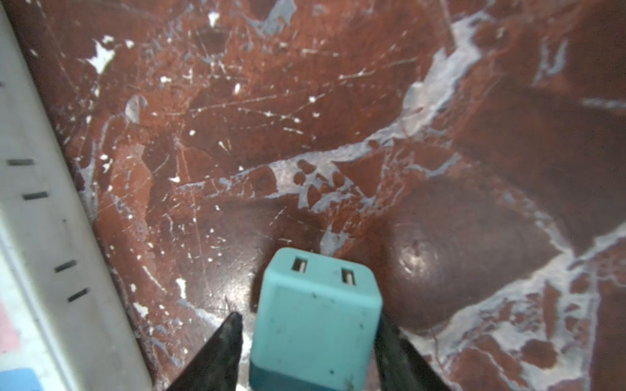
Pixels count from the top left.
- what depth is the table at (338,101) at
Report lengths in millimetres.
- 83 millimetres
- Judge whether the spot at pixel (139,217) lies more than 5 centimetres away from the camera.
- Yes
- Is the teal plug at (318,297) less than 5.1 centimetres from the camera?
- No
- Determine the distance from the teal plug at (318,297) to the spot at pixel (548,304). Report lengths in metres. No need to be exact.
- 0.09 metres
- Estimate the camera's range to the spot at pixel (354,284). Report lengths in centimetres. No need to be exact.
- 8 centimetres
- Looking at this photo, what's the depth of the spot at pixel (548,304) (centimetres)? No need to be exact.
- 9 centimetres
